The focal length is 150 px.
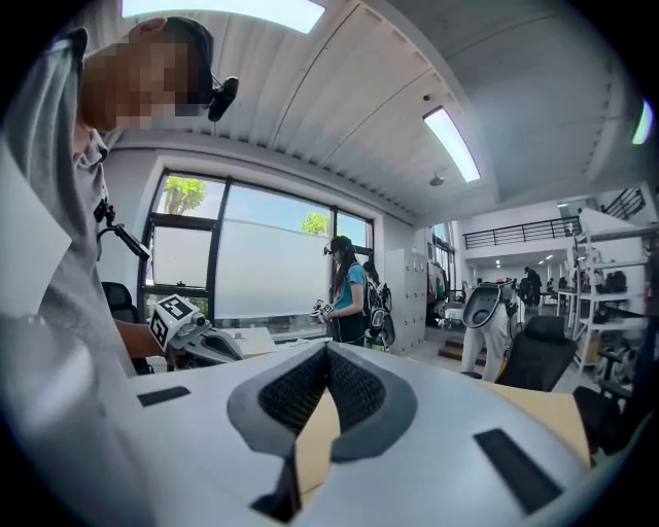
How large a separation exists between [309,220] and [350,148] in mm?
1209

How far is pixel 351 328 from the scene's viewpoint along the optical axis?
118.4 centimetres

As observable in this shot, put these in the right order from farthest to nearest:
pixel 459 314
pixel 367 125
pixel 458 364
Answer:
pixel 459 314
pixel 458 364
pixel 367 125

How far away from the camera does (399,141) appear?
1.463 m

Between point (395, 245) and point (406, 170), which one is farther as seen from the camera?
point (395, 245)

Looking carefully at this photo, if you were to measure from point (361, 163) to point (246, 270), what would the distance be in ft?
7.054

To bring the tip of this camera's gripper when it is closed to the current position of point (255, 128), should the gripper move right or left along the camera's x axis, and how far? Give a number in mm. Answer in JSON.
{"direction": "left", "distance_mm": 813}

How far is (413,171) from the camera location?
75.94 inches

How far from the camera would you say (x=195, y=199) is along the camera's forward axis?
61.82 inches

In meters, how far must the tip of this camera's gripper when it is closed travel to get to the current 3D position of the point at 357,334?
1.218

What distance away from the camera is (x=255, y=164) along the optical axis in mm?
1664

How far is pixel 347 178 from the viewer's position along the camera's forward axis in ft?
7.583

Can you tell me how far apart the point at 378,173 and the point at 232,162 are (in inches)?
79.39

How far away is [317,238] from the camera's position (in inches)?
97.91

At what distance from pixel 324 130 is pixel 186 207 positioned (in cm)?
193.1

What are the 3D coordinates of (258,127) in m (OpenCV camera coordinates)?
(-0.780, -1.557, 1.337)

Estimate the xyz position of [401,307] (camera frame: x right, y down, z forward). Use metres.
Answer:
(1.175, 0.691, 2.320)

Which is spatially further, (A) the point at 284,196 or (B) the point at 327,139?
(A) the point at 284,196

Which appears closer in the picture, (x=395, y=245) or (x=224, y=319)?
(x=224, y=319)

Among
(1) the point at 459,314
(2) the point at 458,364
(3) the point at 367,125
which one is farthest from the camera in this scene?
(1) the point at 459,314

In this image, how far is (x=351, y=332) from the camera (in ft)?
3.876

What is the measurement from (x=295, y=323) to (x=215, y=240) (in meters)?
1.581

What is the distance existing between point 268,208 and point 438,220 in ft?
11.012

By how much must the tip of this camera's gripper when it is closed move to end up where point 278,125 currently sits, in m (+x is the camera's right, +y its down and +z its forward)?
(-0.539, -1.597, 1.233)

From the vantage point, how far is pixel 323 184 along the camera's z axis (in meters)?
2.148

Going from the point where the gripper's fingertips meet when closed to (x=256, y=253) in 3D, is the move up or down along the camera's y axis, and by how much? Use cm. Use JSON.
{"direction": "up", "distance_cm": 19.7}

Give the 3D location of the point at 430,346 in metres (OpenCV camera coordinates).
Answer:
(2.072, 1.653, 2.584)
